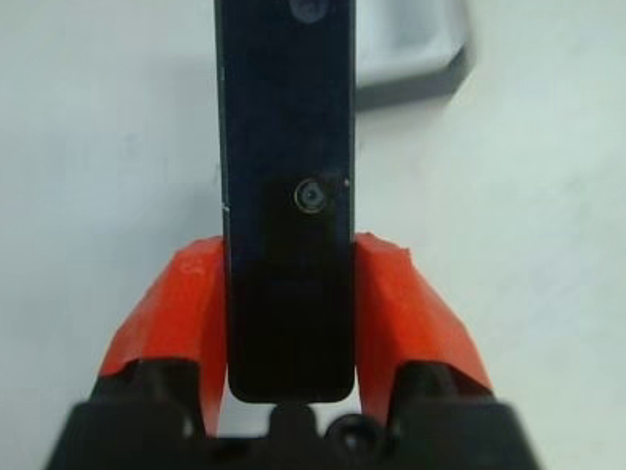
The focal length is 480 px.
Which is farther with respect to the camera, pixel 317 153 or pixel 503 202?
pixel 503 202

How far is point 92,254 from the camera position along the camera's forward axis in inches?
6.27

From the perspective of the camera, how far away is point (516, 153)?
0.17 m

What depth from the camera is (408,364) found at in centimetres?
7.5

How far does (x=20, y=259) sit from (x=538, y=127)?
0.588ft

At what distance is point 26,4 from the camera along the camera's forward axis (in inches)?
6.93

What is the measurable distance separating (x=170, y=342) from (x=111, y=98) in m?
0.12

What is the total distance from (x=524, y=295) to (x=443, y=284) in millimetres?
25

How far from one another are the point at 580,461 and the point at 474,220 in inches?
3.21

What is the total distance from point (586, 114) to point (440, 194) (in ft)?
0.18

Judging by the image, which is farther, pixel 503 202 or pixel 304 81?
pixel 503 202

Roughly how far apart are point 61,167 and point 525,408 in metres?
0.17

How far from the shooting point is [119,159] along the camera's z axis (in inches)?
6.51

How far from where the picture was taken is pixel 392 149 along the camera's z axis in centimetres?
16.5

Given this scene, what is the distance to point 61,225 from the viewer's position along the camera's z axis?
6.35 inches

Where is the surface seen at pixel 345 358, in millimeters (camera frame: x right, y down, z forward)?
(8, 29, 111)

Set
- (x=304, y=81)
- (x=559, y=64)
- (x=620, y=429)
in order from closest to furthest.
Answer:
(x=304, y=81)
(x=620, y=429)
(x=559, y=64)

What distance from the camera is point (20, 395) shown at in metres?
0.15

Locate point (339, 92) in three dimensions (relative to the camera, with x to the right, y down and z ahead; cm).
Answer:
(0.5, -2.9, 10.4)

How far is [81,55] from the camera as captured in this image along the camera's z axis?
0.566 ft

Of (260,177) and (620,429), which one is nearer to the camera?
(260,177)

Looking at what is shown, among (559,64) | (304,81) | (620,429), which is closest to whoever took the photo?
(304,81)

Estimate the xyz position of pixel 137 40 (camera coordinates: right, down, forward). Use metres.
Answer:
(-0.062, -0.067, 0.173)
